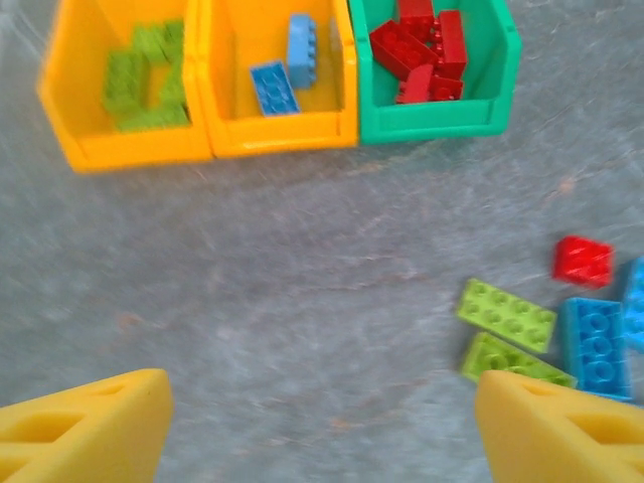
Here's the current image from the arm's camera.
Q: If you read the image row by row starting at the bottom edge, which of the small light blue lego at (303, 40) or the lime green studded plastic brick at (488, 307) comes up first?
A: the lime green studded plastic brick
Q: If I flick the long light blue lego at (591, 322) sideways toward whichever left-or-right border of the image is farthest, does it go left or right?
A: left
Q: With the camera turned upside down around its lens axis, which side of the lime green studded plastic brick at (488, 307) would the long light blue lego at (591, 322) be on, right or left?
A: left
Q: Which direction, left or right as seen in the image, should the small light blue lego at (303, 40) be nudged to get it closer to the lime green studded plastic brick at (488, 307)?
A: right
